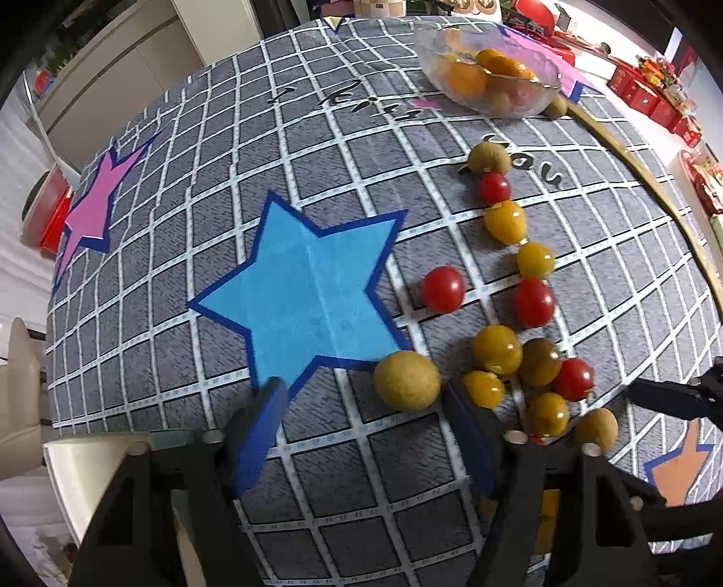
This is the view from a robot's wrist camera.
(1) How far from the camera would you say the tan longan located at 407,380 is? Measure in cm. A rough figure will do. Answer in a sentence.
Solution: The tan longan located at 407,380 appears at a camera distance of 10 cm.
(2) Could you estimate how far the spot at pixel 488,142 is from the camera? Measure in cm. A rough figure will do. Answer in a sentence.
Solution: From where the picture was taken, the spot at pixel 488,142 is about 13 cm away.
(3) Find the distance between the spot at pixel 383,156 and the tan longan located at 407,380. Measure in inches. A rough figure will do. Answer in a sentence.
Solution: The spot at pixel 383,156 and the tan longan located at 407,380 sit about 5 in from each other.
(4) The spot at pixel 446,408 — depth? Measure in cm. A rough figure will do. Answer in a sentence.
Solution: The spot at pixel 446,408 lies at roughly 11 cm from the camera.
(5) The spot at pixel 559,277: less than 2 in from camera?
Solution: no
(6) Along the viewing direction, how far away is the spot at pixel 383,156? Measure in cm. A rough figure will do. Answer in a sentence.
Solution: Seen from the camera, the spot at pixel 383,156 lies at a depth of 15 cm.
